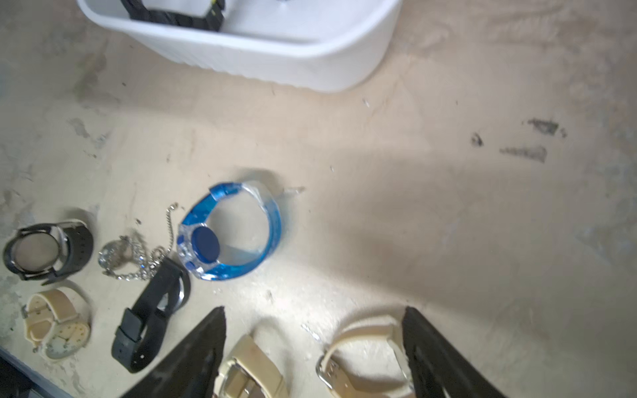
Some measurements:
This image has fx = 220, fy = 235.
1. Nudging the blue watch at (x=197, y=242) so it sits nearer the image's vertical centre line means moving it which way, left or right?
right
2. From the camera's perspective, if the gripper moves sideways to knock the tan watch at (x=255, y=372) aside, is the gripper side farthest from the tan watch at (x=255, y=372) its right or left?
right
3. If the blue watch at (x=197, y=242) tows the small white-strapped watch at (x=56, y=330) behind it, which way is the pair heading in the image, left or right?
right
4. If someone behind the camera can't find the tan watch at (x=255, y=372), should I say check to the left or right of the small white-strapped watch at (x=56, y=330)?
right
